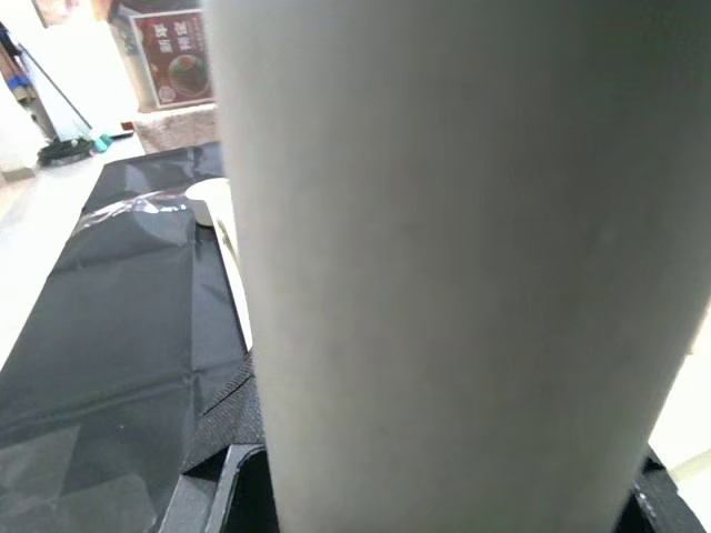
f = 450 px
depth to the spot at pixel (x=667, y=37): 4.4 cm
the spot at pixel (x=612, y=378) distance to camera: 5.4 cm
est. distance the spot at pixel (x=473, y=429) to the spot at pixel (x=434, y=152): 3.4 cm
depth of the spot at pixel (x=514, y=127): 4.7 cm
